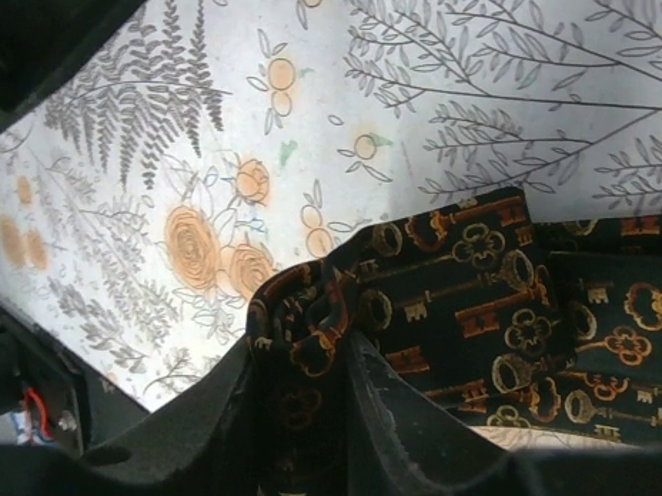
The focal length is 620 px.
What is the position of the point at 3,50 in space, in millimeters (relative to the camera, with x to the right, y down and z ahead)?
(-61, -37, 112)

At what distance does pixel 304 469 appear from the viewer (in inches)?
4.66

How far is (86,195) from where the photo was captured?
333 millimetres

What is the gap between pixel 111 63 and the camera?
0.28 m

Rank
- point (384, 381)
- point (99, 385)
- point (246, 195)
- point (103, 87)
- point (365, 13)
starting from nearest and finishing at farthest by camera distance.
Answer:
point (384, 381) → point (365, 13) → point (246, 195) → point (103, 87) → point (99, 385)

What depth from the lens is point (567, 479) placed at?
33 mm

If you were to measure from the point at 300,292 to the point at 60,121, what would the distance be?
0.25 m

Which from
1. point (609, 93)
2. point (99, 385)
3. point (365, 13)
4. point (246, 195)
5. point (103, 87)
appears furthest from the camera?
point (99, 385)

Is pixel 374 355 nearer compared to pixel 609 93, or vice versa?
pixel 374 355

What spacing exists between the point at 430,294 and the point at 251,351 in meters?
0.05

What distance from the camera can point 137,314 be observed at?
12.90 inches

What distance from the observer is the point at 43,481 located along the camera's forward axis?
0.03 meters

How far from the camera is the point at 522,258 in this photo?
15.1 cm

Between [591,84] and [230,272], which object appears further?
[230,272]

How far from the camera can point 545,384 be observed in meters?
0.16

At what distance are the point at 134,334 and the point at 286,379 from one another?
237 millimetres

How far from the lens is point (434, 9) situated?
17.3cm

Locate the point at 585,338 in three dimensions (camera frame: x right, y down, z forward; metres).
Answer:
(0.063, 0.022, 0.154)

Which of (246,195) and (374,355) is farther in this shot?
(246,195)

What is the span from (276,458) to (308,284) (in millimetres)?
39

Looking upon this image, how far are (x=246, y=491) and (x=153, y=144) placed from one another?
0.21m

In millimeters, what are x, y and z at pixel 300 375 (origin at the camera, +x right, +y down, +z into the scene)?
(-6, 25, 121)

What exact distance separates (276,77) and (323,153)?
0.107 ft
